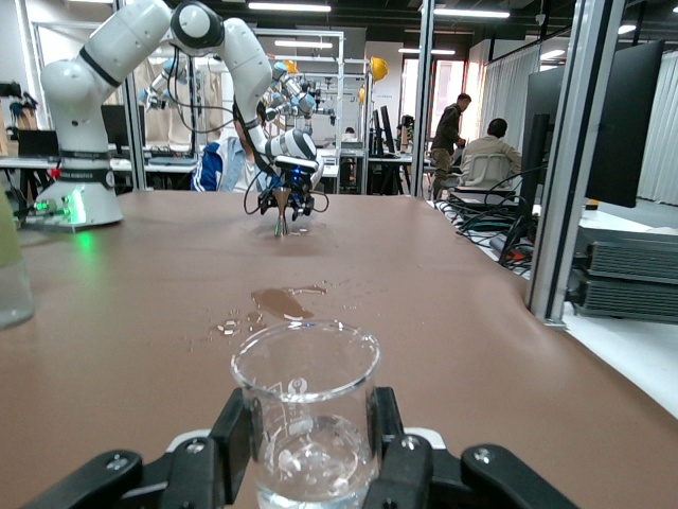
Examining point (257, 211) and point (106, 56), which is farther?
point (257, 211)

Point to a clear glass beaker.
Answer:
[307,408]

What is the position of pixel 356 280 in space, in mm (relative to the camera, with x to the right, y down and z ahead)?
(27, 45, 758)

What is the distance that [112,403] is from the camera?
0.40 meters

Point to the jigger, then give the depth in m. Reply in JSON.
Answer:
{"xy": [282, 216], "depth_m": 1.055}

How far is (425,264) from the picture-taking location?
85.5cm

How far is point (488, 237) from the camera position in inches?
45.56

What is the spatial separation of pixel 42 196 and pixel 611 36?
48.28 inches

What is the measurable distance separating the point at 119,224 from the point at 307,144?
0.56 meters

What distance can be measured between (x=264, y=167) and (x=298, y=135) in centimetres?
12.3

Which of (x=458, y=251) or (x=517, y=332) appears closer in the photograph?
(x=517, y=332)

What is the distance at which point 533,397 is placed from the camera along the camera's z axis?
431 mm

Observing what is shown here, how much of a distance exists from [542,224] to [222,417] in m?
0.56

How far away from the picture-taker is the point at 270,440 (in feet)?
0.43

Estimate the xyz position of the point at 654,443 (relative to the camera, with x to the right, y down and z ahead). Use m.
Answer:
(0.285, 0.171, 0.371)

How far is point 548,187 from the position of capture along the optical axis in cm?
56.8

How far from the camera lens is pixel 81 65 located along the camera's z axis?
926mm

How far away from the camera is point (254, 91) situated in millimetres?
1074

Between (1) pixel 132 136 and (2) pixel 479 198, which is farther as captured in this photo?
(1) pixel 132 136
